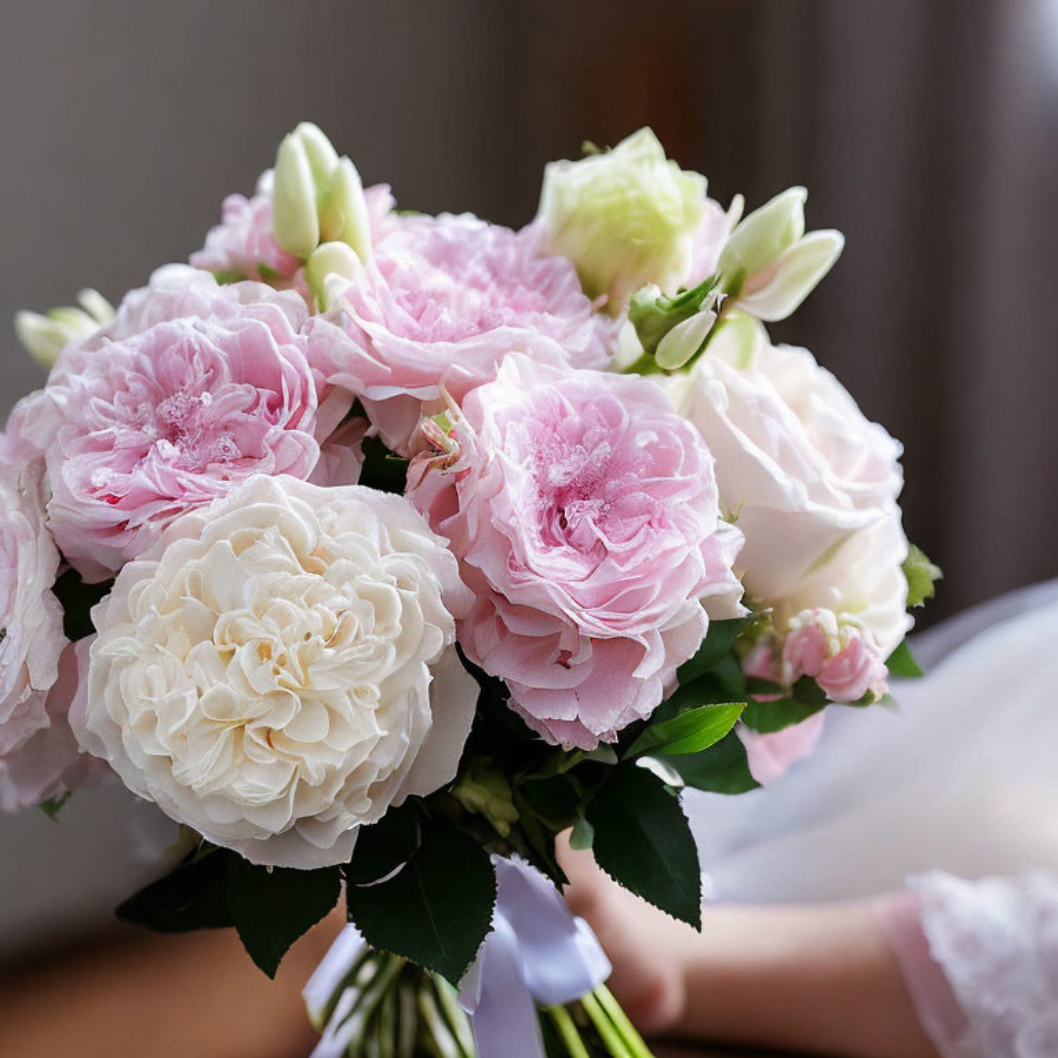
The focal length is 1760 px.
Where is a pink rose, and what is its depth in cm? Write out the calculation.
Position in the image: (580, 544)
Edge pixels: (544, 365), (616, 734)
Size in pixels = √((616 − 544)² + (734 − 365)²) = 376 px
Physical size ≈ 8.7 cm
Depth = focal length × physical size ÷ size in pixels = 1760 × 8.7 ÷ 376 = 40.7 cm
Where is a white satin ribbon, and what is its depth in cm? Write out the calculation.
Position in the image: (498, 970)
Edge pixels: (310, 1014), (597, 942)
Size in pixels = √((597 − 310)² + (1014 − 942)²) = 296 px
Physical size ≈ 8.6 cm
Depth = focal length × physical size ÷ size in pixels = 1760 × 8.6 ÷ 296 = 51.1 cm
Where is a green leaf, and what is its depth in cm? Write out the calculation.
Position in the image: (431, 904)
Edge pixels: (382, 949), (484, 850)
Size in pixels = √((484 − 382)² + (949 − 850)²) = 142 px
Physical size ≈ 3.4 cm
Depth = focal length × physical size ÷ size in pixels = 1760 × 3.4 ÷ 142 = 42.1 cm
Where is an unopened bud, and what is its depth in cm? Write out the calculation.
Position in the image: (295, 200)
Edge pixels: (291, 132), (298, 256)
Size in pixels = √((298 − 291)² + (256 − 132)²) = 124 px
Physical size ≈ 3.3 cm
Depth = focal length × physical size ÷ size in pixels = 1760 × 3.3 ÷ 124 = 46.8 cm
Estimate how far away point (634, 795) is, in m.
0.450
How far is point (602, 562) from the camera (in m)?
0.403
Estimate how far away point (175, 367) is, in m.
0.421
